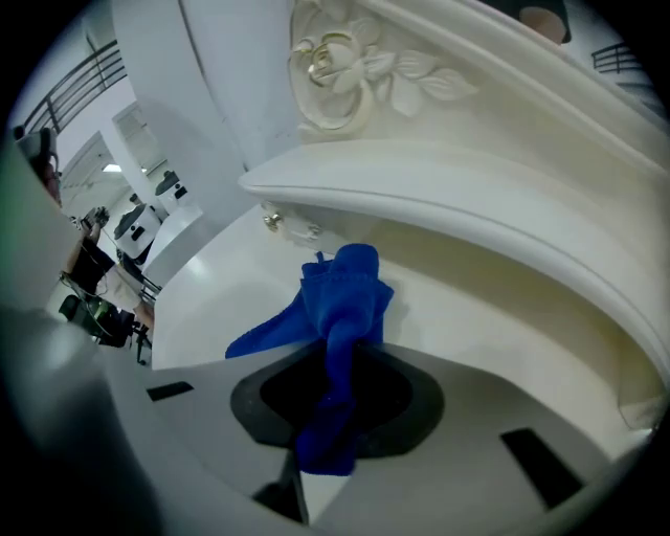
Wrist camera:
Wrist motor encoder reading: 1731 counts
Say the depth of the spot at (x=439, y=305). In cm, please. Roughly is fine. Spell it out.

twelve centimetres

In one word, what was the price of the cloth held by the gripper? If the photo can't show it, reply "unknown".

Unknown

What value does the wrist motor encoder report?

The wrist motor encoder reports 1731 counts.

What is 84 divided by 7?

84 divided by 7 is 12.

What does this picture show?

A gripper holds a blue cloth over a white piece of furniture with a carved flower decoration, with people and equipment in the room behind.

